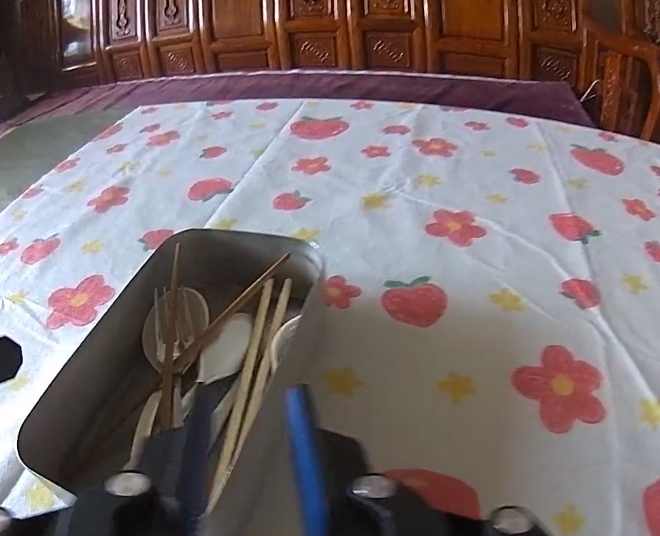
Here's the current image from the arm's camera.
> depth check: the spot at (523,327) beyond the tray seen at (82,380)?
Yes
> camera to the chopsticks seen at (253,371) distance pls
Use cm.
27.2 cm
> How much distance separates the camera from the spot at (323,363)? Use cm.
29.0 cm
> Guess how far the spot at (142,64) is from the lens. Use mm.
1394 mm
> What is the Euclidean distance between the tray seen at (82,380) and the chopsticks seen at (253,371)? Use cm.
10.6 cm
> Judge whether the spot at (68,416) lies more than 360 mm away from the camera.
No
